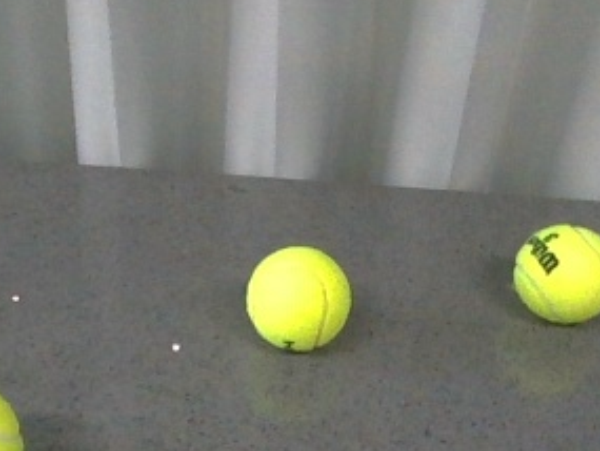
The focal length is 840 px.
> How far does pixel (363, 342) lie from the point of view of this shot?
567 millimeters
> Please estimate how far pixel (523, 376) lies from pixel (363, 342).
104 millimeters
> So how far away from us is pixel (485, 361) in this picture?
563 millimeters
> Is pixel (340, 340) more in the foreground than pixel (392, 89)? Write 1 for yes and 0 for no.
1
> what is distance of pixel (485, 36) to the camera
693 millimeters
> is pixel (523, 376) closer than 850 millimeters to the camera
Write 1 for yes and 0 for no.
1
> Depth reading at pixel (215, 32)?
697 millimeters
